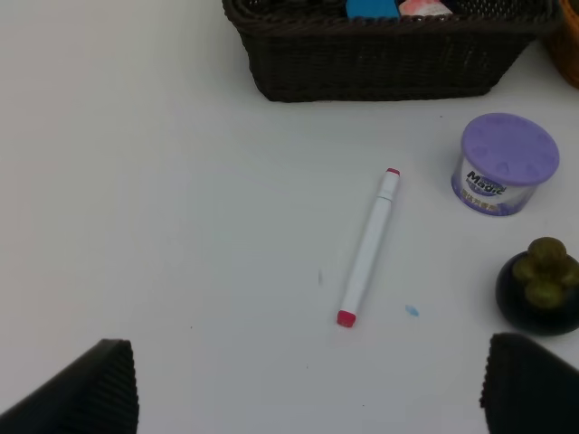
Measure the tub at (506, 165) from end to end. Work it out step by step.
Actual size ≈ 8.8 cm
Edge pixels: (494, 215), (519, 115)
Apparent size = √((519 − 494)² + (215 − 115)²) = 103 px
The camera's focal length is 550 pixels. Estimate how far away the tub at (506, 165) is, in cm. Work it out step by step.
Distance = focal length × actual size ÷ apparent size = 550 × 8.8 ÷ 103 = 47.0 cm
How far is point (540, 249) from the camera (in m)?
0.388
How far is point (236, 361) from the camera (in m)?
0.390
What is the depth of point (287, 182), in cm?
49.4
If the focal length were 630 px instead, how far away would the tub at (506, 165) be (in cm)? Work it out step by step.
Distance = focal length × actual size ÷ apparent size = 630 × 8.8 ÷ 103 = 53.8 cm
